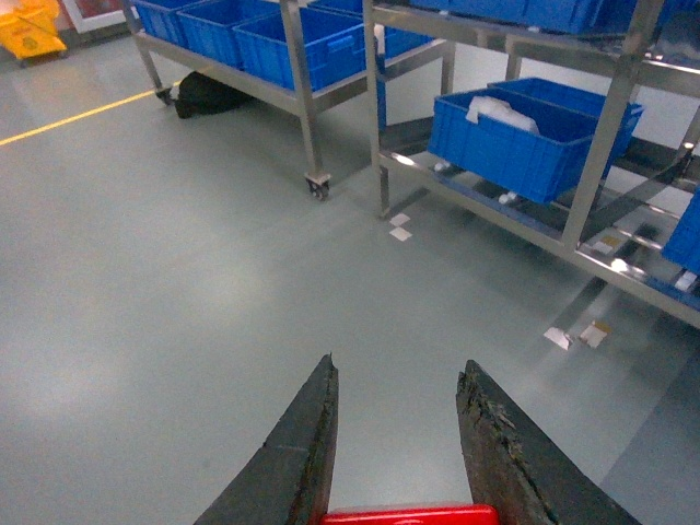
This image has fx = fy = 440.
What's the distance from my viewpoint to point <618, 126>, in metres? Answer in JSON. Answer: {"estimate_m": 0.804}
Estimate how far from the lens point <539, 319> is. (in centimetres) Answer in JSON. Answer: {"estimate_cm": 120.8}
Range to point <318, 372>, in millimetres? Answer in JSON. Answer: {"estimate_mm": 92}
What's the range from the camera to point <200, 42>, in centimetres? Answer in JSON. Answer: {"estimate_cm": 184.7}
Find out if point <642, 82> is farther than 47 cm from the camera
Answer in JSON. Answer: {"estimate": true}
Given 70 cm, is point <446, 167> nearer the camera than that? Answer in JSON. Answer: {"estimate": false}
